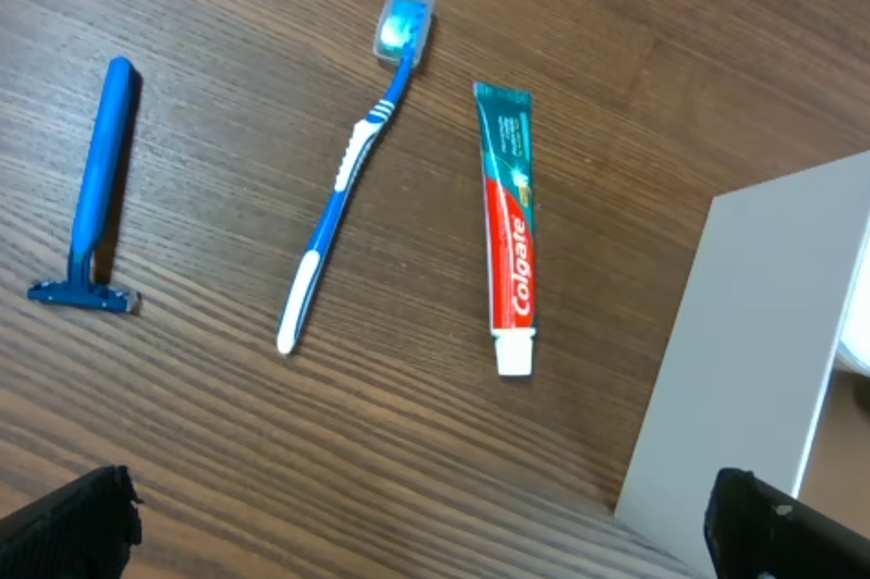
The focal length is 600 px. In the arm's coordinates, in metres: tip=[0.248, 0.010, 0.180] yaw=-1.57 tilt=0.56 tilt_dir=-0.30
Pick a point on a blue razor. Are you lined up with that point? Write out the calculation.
Blue razor: at (78, 293)
Where the gripper would land: (345, 385)
Error right in the image ≈ -0.116 m
Error up in the image ≈ 0.041 m
Image right, in the arm's axes = (cos(yaw), sin(yaw)) = (cos(-1.57), sin(-1.57)) = (0.001, -1.000)
Image up, in the arm's axes = (-sin(yaw), cos(yaw)) = (1.000, 0.001)
Move = error right * image right + error up * image up = -0.116 * (0.001, -1.000) + 0.041 * (1.000, 0.001) = (0.041, 0.116) m
Target = tip + move = (0.248, 0.010) + (0.041, 0.116) = (0.289, 0.126) m
Length of the move = sqrt(0.041^2 + 0.116^2) = 0.123 m
Lined up (within 0.02 m)? 0.123 >= 0.02, so no
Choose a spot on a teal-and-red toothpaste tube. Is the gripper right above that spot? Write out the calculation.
Teal-and-red toothpaste tube: at (503, 103)
Where the gripper would land: (345, 385)
Error right in the image ≈ 0.073 m
Error up in the image ≈ 0.140 m
Image right, in the arm's axes = (cos(yaw), sin(yaw)) = (cos(-1.57), sin(-1.57)) = (0.001, -1.000)
Image up, in the arm's axes = (-sin(yaw), cos(yaw)) = (1.000, 0.001)
Move = error right * image right + error up * image up = 0.073 * (0.001, -1.000) + 0.140 * (1.000, 0.001) = (0.140, -0.073) m
Target = tip + move = (0.248, 0.010) + (0.140, -0.073) = (0.388, -0.063) m
Length of the move = sqrt(0.140^2 + (-0.073)^2) = 0.158 m
Lined up (within 0.02 m)? 0.158 >= 0.02, so no
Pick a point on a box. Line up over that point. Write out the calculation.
Box: at (756, 410)
Where the gripper would land: (345, 385)
Error right in the image ≈ 0.165 m
Error up in the image ≈ -0.004 m
Image right, in the arm's axes = (cos(yaw), sin(yaw)) = (cos(-1.57), sin(-1.57)) = (0.001, -1.000)
Image up, in the arm's axes = (-sin(yaw), cos(yaw)) = (1.000, 0.001)
Move = error right * image right + error up * image up = 0.165 * (0.001, -1.000) + (-0.004) * (1.000, 0.001) = (-0.004, -0.165) m
Target = tip + move = (0.248, 0.010) + (-0.004, -0.165) = (0.244, -0.155) m
Length of the move = sqrt((-0.004)^2 + (-0.165)^2) = 0.165 m
Lined up before moving (within 0.02 m)? 0.165 >= 0.02, so no
